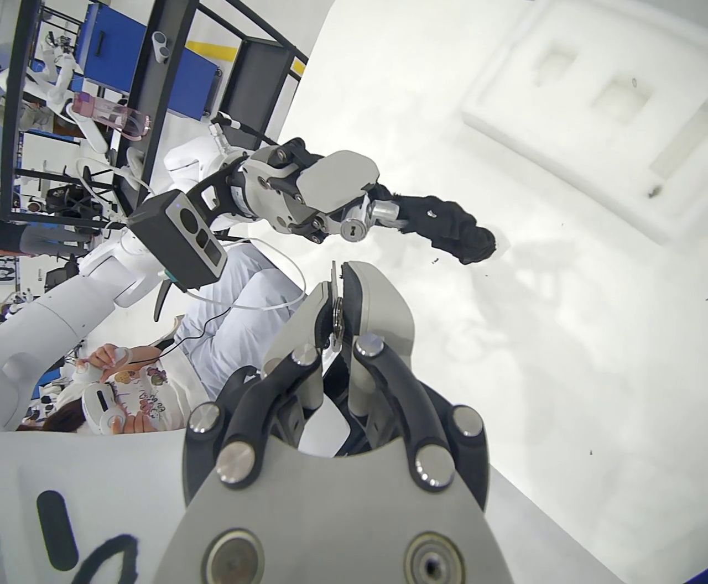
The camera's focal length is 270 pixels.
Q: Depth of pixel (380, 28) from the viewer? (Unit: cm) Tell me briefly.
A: 47 cm or so.
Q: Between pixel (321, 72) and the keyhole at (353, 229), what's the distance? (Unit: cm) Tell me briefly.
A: approx 57 cm
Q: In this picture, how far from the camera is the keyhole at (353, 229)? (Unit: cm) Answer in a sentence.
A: It's 17 cm away.
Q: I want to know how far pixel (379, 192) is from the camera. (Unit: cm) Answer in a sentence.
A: I'd say 18 cm.
